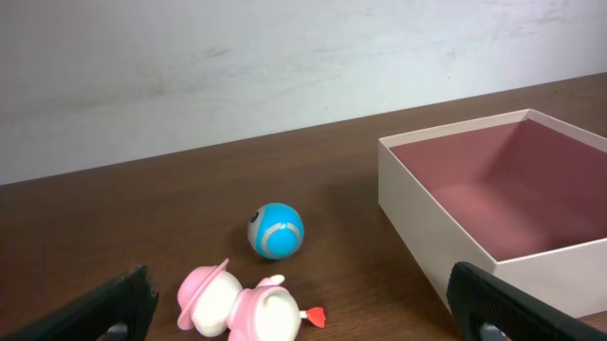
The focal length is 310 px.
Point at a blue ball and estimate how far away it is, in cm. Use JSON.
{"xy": [275, 224], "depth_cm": 30.4}
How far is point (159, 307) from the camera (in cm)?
30.2
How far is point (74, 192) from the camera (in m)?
0.529
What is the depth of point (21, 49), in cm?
49.3
